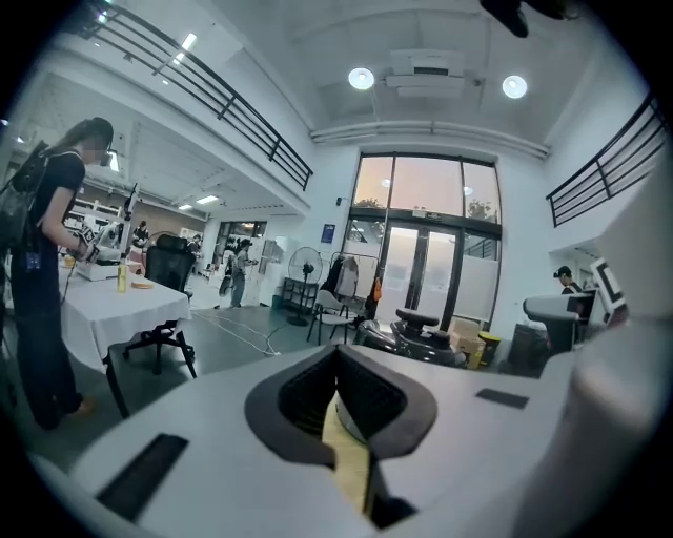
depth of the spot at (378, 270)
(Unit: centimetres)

around 333cm

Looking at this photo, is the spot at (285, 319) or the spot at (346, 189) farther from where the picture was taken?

the spot at (346, 189)

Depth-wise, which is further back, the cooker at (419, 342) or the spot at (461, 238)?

the spot at (461, 238)

